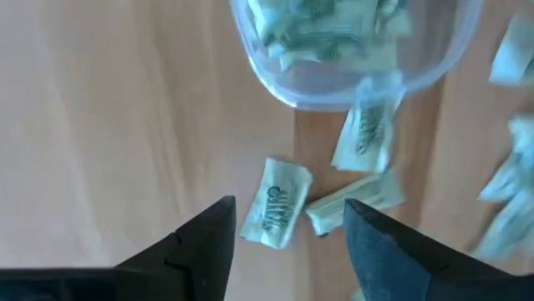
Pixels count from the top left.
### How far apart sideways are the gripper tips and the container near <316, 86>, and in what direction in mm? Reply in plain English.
The lateral move that lines the hand up with the container is 17 millimetres to the right.

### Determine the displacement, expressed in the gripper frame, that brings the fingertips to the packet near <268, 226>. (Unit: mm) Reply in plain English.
The end effector reaches the packet near <268, 226> with its fingertips after moving 10 millimetres to the left, 49 millimetres down and 68 millimetres forward.

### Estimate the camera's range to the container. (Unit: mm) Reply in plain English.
Along the camera's viewing axis, the container is 164 millimetres out.

